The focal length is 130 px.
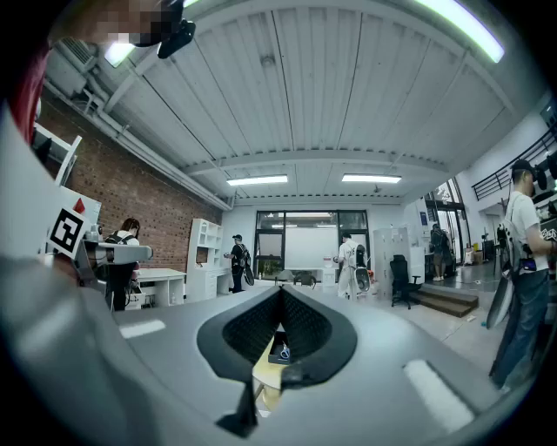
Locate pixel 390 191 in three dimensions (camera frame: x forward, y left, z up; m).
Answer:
(2.896, -2.971, 0.774)

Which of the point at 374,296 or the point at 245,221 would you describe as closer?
the point at 374,296

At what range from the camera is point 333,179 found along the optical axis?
2.729m

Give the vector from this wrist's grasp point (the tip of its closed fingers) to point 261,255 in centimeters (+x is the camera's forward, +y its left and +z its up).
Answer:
(375.1, 59.3, -104.7)

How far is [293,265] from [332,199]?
7.210 ft

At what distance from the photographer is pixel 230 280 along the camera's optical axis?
3.264m

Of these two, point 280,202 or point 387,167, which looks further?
point 280,202

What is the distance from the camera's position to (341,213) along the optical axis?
3.694m

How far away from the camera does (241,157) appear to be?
210.4 cm

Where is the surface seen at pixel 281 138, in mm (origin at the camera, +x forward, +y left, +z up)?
(1739, -5, 1204)

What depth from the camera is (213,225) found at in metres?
3.186

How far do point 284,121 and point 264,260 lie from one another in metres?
3.466

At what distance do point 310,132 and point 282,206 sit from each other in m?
2.543

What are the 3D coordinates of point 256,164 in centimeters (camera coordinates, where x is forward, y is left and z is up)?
(206.6, 41.8, 93.0)

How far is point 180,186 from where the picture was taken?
7.742ft

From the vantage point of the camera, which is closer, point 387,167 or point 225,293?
point 387,167

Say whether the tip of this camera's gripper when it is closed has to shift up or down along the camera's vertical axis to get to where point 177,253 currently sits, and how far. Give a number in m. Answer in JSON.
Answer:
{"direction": "down", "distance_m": 0.652}

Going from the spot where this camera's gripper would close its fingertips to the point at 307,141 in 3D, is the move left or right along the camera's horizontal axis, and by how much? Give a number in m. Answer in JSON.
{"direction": "right", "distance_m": 0.404}

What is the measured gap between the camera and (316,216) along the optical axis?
12.616 feet

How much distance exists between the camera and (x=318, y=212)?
3826 mm

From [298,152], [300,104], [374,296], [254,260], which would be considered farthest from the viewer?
[254,260]

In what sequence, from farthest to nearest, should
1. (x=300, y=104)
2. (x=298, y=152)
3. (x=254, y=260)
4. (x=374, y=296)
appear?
(x=254, y=260) → (x=374, y=296) → (x=298, y=152) → (x=300, y=104)

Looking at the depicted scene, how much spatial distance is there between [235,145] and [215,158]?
23.23 inches

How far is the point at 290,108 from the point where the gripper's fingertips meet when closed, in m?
1.799

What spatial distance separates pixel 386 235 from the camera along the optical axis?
2.689 meters

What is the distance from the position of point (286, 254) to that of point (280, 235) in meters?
0.600

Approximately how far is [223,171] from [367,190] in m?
3.529
